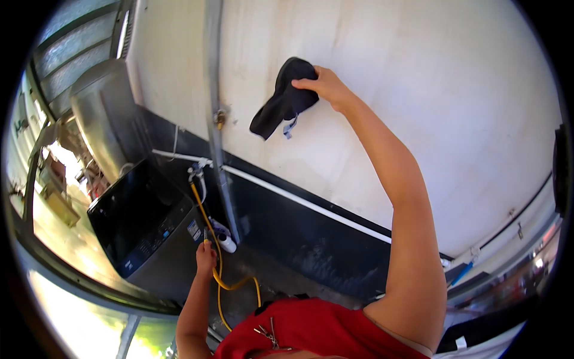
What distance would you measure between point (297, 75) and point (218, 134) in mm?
490

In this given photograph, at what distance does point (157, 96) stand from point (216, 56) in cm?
61.6

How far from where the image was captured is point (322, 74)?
1.119 ft

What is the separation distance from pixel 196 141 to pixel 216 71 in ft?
1.536

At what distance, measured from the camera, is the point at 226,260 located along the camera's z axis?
204.7 centimetres

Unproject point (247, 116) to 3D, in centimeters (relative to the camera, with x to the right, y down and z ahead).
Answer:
(-13.8, -18.6, 61.1)

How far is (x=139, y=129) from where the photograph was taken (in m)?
0.909

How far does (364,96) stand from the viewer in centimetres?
40.0

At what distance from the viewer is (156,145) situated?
1.123 metres

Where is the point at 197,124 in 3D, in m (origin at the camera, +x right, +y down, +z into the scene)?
(-0.436, -0.221, 0.798)

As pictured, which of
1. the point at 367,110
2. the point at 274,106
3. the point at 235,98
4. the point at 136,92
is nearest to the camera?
the point at 367,110

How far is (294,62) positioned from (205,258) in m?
0.589

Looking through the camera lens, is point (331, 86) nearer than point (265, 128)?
Yes

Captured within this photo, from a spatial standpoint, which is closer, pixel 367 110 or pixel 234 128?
pixel 367 110

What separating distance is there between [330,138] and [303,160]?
0.136 m

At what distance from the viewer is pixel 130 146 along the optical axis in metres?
0.808

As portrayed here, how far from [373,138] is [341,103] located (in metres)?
0.090

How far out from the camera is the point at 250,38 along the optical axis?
43.8 centimetres

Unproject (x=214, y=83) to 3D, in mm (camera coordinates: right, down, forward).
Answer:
(-271, -322, 591)

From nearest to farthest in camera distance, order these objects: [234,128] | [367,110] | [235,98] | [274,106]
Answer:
1. [367,110]
2. [274,106]
3. [235,98]
4. [234,128]

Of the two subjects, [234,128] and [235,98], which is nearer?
[235,98]

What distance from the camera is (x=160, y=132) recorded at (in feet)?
3.326

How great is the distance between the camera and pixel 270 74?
0.484 meters
